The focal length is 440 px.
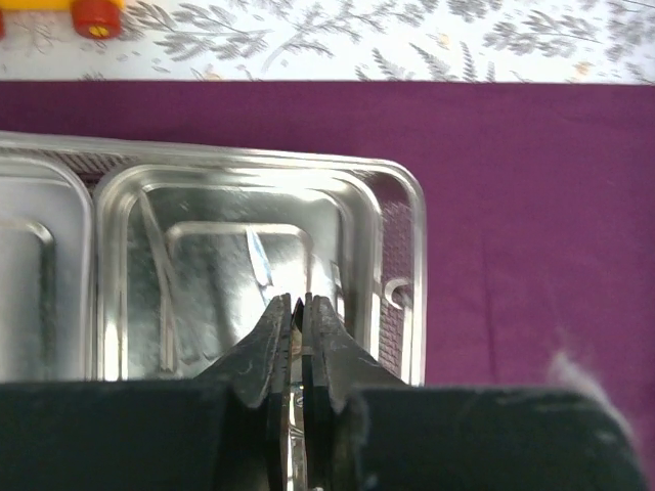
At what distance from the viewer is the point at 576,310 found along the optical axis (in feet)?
1.201

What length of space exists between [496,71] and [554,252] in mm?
150

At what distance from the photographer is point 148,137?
273mm

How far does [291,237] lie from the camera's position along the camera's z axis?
0.295 metres

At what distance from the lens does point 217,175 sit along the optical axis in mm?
265

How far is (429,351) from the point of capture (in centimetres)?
33.0

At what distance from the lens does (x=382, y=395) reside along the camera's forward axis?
0.109ft

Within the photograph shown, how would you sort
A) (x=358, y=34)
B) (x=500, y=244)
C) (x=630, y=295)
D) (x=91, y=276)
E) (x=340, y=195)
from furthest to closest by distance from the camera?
(x=630, y=295) → (x=500, y=244) → (x=358, y=34) → (x=340, y=195) → (x=91, y=276)

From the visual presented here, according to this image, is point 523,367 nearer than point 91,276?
No

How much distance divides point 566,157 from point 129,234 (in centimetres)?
33.5

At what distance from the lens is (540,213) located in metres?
0.355

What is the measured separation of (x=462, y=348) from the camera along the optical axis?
0.337 meters

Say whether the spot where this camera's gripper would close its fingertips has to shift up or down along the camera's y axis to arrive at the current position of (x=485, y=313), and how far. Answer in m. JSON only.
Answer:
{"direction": "down", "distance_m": 0.032}

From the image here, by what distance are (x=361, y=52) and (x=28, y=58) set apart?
0.212 meters

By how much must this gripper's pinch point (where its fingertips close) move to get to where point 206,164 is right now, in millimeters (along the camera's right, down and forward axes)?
(-54, -62, 74)

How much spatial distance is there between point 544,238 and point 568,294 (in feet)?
0.167

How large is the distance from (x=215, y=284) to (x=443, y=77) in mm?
224

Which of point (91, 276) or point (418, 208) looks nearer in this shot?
point (91, 276)

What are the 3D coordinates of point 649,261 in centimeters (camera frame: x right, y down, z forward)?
(27.7, 1.4, 38.7)

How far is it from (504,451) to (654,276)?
0.448 meters

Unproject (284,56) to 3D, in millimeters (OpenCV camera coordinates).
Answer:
(-30, -127, 297)

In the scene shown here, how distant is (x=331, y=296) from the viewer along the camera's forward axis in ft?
0.994

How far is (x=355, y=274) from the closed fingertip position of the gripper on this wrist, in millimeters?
143

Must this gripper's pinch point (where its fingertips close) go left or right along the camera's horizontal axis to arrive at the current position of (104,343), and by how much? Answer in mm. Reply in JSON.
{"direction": "left", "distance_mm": 127}

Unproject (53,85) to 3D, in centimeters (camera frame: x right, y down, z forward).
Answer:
(-16.5, -9.7, 25.8)

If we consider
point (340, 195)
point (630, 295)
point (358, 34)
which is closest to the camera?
point (340, 195)

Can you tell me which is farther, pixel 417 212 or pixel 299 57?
pixel 299 57
